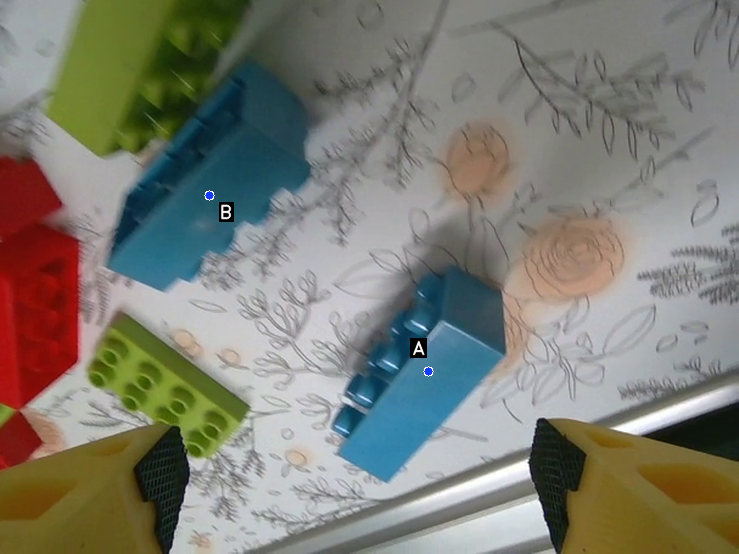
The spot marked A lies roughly 39 millimetres from the fingertips.
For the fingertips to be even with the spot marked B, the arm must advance 45 millimetres.
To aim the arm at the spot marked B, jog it 36 millimetres to the left and 37 millimetres up.
